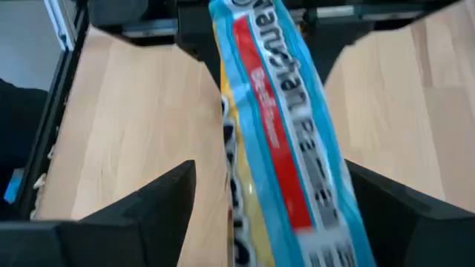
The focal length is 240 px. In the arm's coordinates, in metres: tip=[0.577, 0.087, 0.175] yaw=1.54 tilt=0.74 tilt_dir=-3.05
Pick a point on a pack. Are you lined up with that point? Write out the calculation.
Pack: pixel (278, 141)
Spot straight below the gripper: (264, 207)
Gap right in the picture ~ 0.005 m
Gap up in the picture ~ -0.001 m
Picture right, in the arm's axes = (cos(yaw), sin(yaw)) = (cos(1.54), sin(1.54)) = (0.031, 1.000)
Picture up, in the arm's axes = (-sin(yaw), cos(yaw)) = (-1.000, 0.031)
Move = gap right * picture right + gap up * picture up = 0.005 * (0.031, 1.000) + (-0.001) * (-1.000, 0.031) = (0.001, 0.005) m
Goal = tip + move = (0.577, 0.087) + (0.001, 0.005) = (0.578, 0.092) m
Distance to move = sqrt(0.001**2 + 0.005**2) = 0.005 m
Lined up (within 0.02 m)? 0.005 < 0.02, so yes
